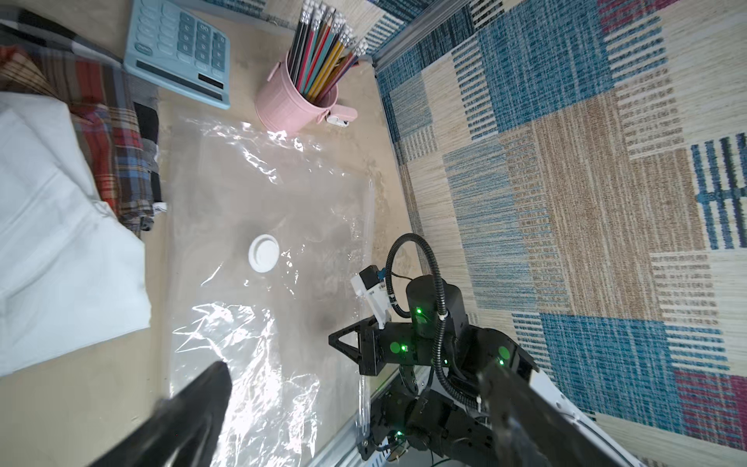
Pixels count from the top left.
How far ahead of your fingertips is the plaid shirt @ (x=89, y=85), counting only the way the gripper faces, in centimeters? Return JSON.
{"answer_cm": 23.5}

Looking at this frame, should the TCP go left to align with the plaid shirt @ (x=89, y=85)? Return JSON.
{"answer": true}

